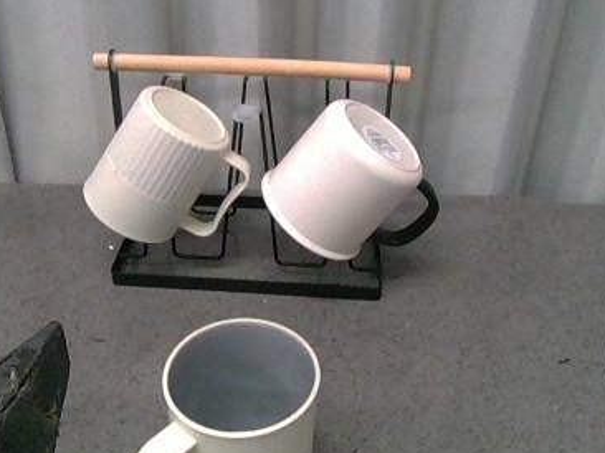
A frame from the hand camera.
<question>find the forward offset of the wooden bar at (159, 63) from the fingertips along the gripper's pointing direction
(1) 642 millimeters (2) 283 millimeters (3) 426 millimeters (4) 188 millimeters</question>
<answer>3</answer>
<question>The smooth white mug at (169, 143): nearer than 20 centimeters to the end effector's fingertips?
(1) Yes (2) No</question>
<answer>2</answer>
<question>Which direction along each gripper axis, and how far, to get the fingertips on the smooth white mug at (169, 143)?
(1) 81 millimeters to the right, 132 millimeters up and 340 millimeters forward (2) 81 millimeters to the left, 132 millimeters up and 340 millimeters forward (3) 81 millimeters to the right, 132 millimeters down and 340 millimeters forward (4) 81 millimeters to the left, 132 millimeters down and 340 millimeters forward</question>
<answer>4</answer>
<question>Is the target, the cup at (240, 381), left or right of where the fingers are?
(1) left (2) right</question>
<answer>1</answer>
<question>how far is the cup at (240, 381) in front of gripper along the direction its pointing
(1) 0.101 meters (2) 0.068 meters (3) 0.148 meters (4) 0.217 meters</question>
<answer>4</answer>
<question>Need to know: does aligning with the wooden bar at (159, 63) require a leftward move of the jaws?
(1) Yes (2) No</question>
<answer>1</answer>
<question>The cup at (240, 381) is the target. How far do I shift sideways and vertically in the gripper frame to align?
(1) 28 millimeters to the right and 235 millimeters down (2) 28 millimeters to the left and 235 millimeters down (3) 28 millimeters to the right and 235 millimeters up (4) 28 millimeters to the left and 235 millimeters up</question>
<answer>2</answer>
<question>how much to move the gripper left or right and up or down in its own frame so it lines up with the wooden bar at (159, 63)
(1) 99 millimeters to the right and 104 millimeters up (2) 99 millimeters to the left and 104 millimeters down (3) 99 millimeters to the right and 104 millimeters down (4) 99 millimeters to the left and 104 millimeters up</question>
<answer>2</answer>
